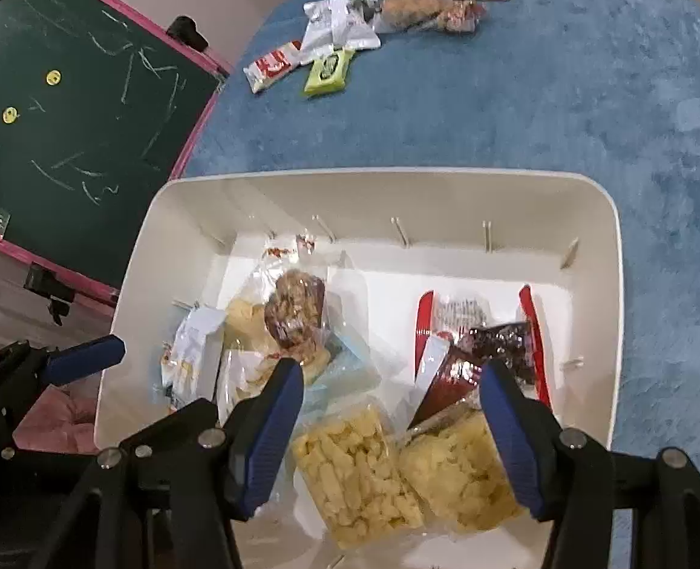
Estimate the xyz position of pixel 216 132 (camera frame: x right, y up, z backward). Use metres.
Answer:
(-0.166, 0.180, -0.401)

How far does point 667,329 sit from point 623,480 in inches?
7.51

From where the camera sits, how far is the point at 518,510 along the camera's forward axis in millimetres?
163

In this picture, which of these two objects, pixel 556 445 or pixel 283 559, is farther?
pixel 283 559

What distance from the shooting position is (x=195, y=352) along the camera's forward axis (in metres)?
0.24

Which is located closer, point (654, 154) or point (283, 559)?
point (283, 559)

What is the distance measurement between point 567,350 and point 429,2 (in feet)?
1.17

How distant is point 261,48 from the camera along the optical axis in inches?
17.17

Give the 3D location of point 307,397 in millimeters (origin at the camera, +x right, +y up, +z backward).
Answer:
(-29, -74, -234)

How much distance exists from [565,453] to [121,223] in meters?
0.71

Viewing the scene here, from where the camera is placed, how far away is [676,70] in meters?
0.21

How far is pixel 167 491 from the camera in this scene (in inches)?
2.72

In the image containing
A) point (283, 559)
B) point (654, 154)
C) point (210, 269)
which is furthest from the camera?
point (210, 269)

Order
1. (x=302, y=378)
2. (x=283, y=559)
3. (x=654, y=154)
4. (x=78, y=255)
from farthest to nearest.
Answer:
(x=78, y=255), (x=654, y=154), (x=283, y=559), (x=302, y=378)

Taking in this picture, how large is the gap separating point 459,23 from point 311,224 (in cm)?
25.8

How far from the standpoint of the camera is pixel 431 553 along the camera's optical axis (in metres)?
0.19

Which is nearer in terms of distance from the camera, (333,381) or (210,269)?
(333,381)

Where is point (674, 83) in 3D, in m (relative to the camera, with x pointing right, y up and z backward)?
(0.310, 0.195, -0.212)

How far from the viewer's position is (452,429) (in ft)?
0.59

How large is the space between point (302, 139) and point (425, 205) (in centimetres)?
18.5

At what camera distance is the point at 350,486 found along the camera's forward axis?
0.20m

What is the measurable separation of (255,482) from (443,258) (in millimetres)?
208

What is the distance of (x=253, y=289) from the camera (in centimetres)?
28.0
